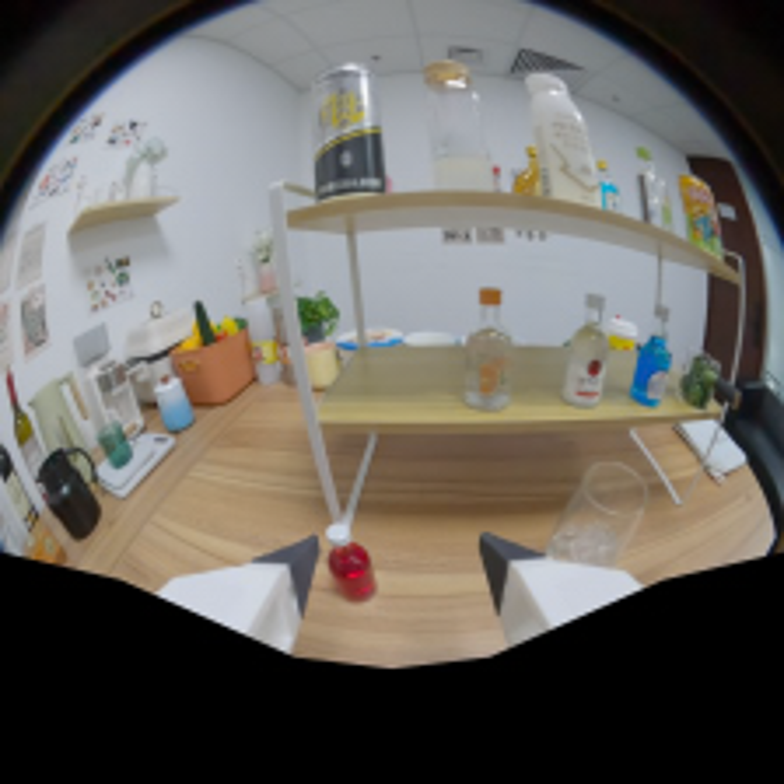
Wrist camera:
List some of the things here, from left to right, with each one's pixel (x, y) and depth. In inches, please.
- light blue bottle: [176, 411], 21.0 in
- orange basket: [211, 376], 23.9 in
- small red bottle: [351, 568], 8.6 in
- two-tier wooden shelf: [390, 390], 11.6 in
- clear glass bottle: [488, 351], 8.7 in
- clear glass bottle: [589, 348], 8.3 in
- clear glass cup: [603, 512], 6.2 in

